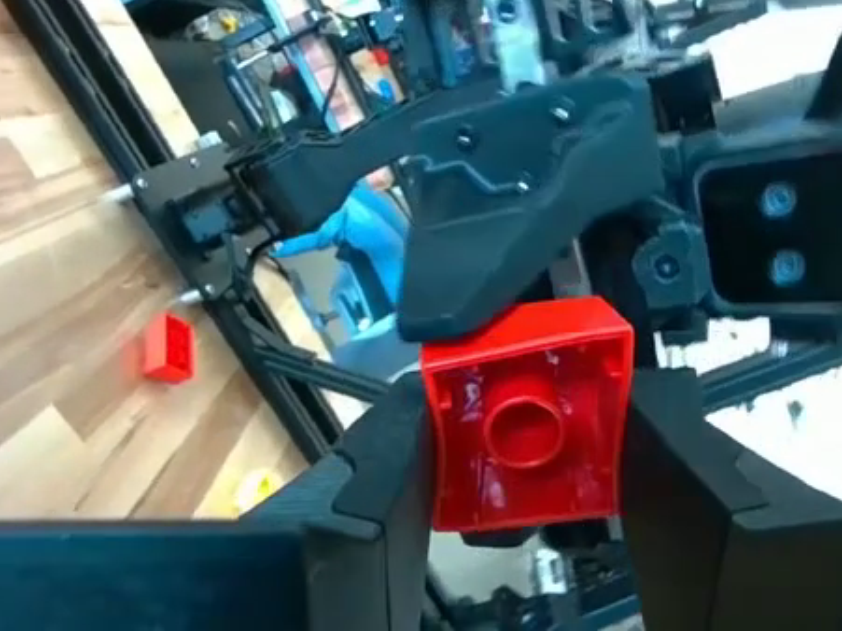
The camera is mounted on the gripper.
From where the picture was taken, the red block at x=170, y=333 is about 47.8 centimeters away.
